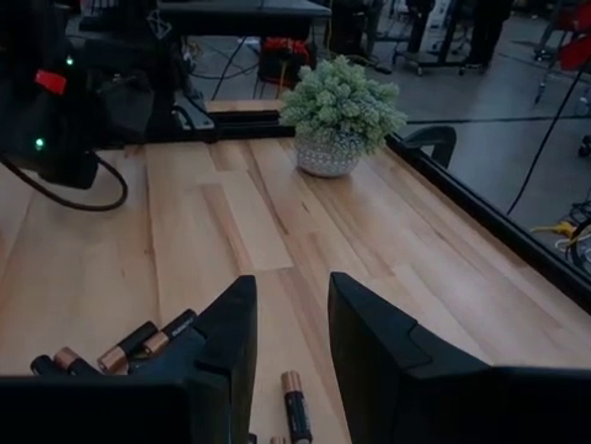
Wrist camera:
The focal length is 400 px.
**Question:** Gripper shoves the black-and-copper battery at (112, 363) sideways, camera view: which way does it go, left or right?
**Answer:** Left.

**Question:** To move the black-and-copper battery at (112, 363) closer to the middle of the picture, which way would it have to go, right or left?
**Answer:** Right.

